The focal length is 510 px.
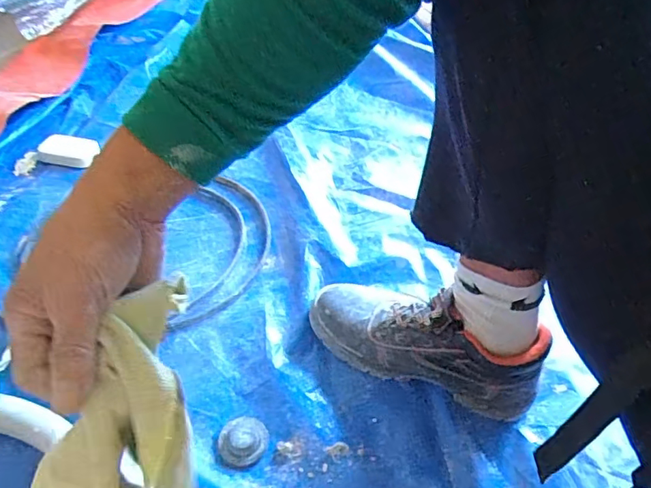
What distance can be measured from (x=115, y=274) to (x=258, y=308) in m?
0.369

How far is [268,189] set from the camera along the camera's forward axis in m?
0.822

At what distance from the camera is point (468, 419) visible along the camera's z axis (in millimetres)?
600

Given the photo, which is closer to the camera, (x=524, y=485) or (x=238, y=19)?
(x=238, y=19)

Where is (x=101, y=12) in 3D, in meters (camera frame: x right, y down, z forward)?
(-0.511, -0.529, 1.169)

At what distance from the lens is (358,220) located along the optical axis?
78.2 cm

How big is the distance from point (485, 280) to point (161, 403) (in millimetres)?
321

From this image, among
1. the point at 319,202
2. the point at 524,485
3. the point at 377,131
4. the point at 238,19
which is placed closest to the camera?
the point at 238,19

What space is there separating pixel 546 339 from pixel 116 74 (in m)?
0.907

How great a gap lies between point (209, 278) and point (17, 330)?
1.295 feet

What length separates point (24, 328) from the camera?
0.307 metres

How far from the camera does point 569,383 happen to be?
62.4cm

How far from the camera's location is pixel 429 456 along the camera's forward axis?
1.867 feet

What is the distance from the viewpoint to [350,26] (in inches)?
12.91

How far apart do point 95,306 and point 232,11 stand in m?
0.193

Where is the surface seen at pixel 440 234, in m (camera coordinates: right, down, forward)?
(0.104, -0.009, 0.463)

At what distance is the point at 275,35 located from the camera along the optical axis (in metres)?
0.315

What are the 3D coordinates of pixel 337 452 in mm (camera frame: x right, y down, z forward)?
(12, 224, 550)

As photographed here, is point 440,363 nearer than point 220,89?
No

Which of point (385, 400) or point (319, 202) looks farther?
point (319, 202)

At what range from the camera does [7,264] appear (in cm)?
69.0

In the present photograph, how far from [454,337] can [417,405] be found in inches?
4.78

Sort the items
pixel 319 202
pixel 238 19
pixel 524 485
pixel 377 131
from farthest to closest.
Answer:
1. pixel 377 131
2. pixel 319 202
3. pixel 524 485
4. pixel 238 19
